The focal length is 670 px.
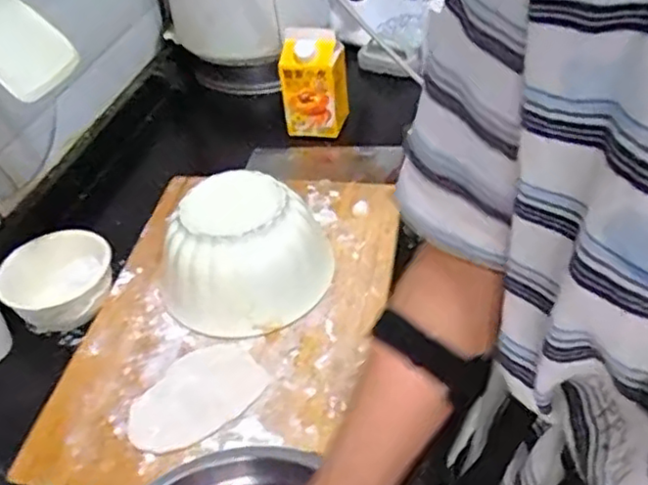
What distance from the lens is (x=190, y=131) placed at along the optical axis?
1062 millimetres

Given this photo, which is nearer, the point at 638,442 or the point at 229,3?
the point at 638,442

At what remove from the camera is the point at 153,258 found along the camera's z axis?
77.4cm

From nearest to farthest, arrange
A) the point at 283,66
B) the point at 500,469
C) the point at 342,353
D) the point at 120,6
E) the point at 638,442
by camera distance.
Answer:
the point at 638,442, the point at 500,469, the point at 342,353, the point at 283,66, the point at 120,6

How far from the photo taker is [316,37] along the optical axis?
2.946ft

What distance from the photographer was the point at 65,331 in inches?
28.37

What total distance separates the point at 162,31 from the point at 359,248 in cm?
60.8

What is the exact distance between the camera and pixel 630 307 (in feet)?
0.78

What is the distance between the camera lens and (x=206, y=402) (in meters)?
0.61

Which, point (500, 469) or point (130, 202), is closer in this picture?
point (500, 469)

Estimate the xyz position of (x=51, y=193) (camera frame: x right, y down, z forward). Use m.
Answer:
(-0.361, -0.065, 0.884)

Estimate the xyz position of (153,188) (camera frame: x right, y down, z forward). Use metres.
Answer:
(-0.258, -0.082, 1.010)

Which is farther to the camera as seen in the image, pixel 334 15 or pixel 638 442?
pixel 334 15

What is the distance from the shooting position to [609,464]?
0.863ft

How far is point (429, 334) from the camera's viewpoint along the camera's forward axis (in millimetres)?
398

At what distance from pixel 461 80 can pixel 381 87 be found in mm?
817

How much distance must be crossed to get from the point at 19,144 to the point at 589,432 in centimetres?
74.5

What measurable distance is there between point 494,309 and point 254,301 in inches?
11.87

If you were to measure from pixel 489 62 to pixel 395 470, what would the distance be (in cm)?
23.0

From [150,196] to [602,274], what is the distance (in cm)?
83.7

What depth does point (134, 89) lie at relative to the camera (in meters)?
1.06

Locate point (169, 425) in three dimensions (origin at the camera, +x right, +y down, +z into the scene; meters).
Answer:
(-0.137, 0.163, 0.593)

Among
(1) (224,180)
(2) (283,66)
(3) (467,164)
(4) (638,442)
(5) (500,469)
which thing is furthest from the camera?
(2) (283,66)
